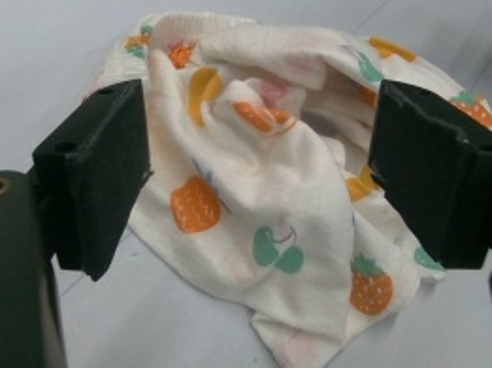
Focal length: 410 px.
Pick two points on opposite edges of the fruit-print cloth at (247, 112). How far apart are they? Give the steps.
True span: about 19.9 cm
Opposite edges: (145, 19), (433, 280)
Apparent span = sqrt((433 - 145)^2 + (280 - 19)^2) = 389 px
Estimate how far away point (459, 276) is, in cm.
21.8
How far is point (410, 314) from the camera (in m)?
0.200
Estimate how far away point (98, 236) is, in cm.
8.6
